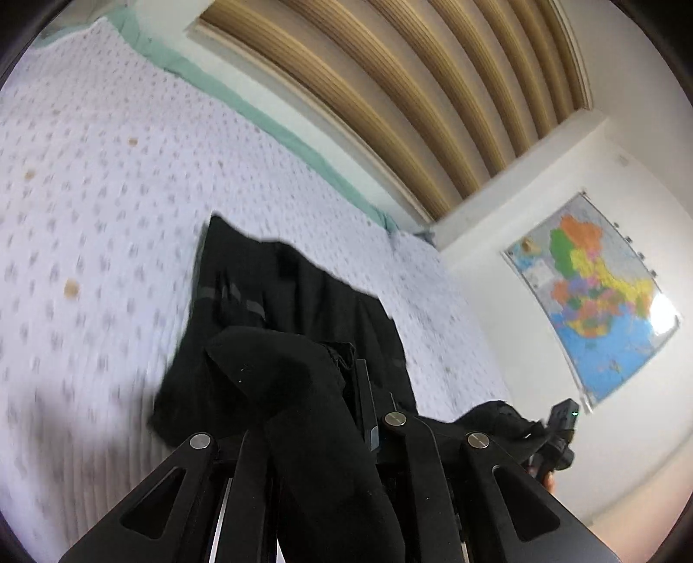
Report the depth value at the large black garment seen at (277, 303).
The large black garment seen at (277, 303) sits about 340 millimetres away.

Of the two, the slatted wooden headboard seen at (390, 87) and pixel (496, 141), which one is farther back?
Farther: pixel (496, 141)

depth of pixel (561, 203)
Somewhere near 1047 millimetres.

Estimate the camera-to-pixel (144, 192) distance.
Somewhere near 315 millimetres.

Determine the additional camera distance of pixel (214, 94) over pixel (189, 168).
Looks like 171 millimetres.

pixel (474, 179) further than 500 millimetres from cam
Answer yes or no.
Yes

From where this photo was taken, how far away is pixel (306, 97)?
Maybe 738 millimetres.

